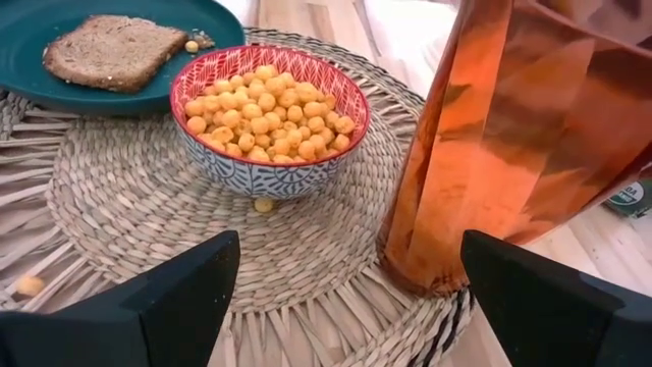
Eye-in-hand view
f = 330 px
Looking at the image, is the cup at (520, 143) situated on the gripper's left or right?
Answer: I'm going with right.
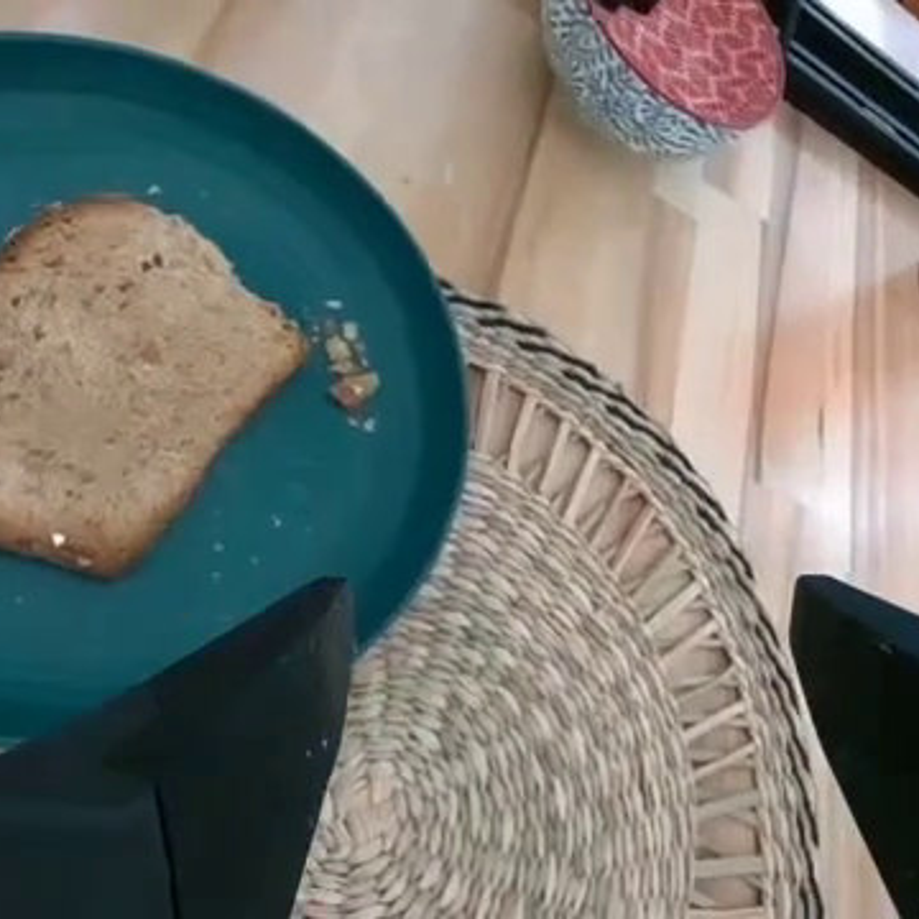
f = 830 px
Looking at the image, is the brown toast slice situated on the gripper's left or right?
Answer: I'm going with left.
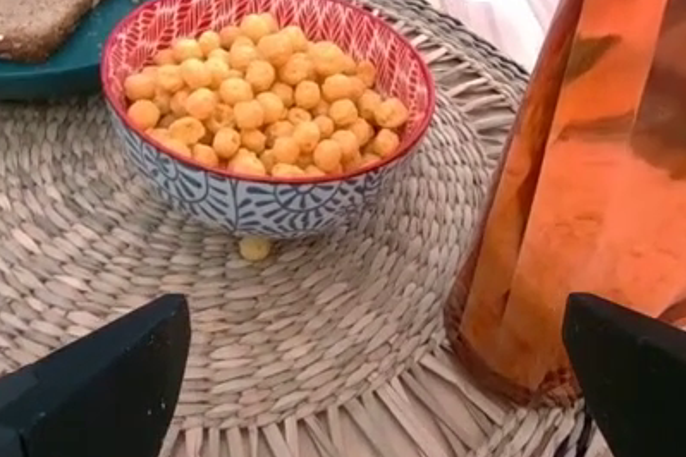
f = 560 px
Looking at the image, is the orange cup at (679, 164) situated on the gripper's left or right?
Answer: I'm going with right.
